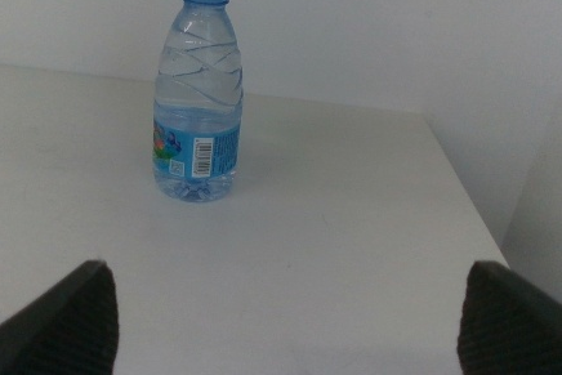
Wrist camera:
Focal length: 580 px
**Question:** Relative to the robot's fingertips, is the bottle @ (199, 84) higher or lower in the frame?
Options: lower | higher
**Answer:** higher

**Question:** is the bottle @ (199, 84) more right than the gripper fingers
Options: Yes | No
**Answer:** No

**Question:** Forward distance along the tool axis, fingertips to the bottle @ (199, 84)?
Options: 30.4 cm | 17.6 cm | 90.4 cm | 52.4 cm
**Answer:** 30.4 cm

